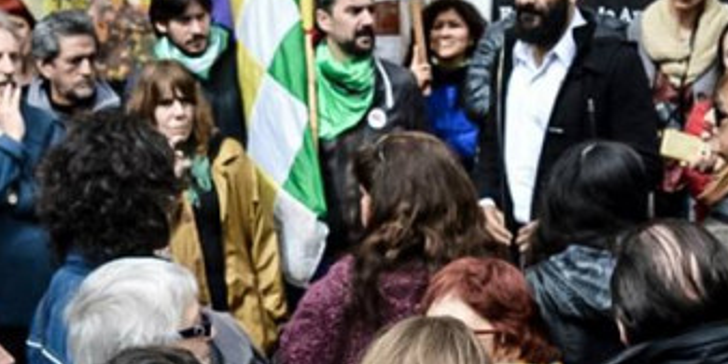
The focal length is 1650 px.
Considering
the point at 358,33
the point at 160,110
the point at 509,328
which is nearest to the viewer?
the point at 509,328

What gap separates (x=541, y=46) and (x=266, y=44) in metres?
1.23

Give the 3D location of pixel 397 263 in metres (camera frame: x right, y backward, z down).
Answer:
(0.09, -4.63, 0.23)

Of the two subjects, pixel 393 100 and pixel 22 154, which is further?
pixel 393 100

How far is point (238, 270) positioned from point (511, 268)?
2.55 meters

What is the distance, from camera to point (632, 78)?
6.59m

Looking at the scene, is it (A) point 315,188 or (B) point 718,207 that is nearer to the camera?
(B) point 718,207

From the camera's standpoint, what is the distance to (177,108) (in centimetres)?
636

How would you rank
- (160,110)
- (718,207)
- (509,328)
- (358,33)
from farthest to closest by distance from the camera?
(358,33)
(160,110)
(718,207)
(509,328)

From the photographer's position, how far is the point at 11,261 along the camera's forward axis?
5659 millimetres

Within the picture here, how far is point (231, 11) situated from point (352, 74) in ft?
2.46

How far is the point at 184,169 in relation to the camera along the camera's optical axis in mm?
6223

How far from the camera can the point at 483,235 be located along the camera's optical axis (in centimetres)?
471

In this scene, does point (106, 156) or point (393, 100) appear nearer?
point (106, 156)

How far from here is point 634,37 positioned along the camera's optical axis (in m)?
8.55

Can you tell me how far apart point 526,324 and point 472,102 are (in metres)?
3.64

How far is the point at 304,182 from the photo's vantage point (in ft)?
23.1

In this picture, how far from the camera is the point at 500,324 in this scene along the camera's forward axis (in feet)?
13.3

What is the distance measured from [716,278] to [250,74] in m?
4.06

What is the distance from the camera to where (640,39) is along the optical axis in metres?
8.36

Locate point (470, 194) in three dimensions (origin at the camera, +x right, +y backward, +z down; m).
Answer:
(0.30, -4.71, 0.04)

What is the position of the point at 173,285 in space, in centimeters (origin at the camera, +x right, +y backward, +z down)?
(-44, -381, 24)

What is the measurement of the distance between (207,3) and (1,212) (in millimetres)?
2138
